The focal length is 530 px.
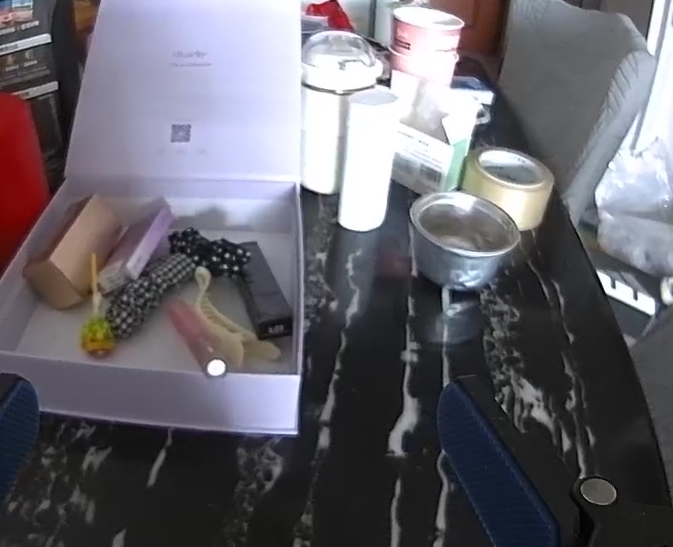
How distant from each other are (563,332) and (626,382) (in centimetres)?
7.3

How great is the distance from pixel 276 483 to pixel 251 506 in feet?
0.07

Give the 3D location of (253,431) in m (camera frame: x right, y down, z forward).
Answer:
(-0.052, 0.103, 0.331)

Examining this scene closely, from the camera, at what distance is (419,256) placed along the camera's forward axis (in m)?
0.46

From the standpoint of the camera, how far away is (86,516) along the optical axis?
0.870 ft

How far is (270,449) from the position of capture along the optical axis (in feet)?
1.06

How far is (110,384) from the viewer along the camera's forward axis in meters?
0.30

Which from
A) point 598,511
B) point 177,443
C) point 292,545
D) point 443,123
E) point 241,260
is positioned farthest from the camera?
point 443,123

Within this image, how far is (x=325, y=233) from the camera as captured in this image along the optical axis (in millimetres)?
510

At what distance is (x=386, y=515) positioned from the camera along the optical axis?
0.30m

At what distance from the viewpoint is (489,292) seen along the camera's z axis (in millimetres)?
465

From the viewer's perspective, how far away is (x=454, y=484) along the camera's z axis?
0.32 m

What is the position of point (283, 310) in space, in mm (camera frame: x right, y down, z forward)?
(-36, 26, 367)

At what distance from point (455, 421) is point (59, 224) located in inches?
16.21

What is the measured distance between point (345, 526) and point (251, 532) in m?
0.06

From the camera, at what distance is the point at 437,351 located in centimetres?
40.5

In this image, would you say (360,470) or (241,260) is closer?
(360,470)

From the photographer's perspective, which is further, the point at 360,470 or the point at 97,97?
the point at 97,97

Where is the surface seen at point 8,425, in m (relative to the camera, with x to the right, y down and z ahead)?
(-0.064, 0.032, 0.089)

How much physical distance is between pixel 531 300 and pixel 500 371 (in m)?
0.10

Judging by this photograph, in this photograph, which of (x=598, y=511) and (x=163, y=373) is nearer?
(x=598, y=511)

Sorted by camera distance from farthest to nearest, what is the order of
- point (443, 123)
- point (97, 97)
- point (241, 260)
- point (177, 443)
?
point (443, 123) > point (97, 97) > point (241, 260) > point (177, 443)

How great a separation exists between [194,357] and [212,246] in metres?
0.09
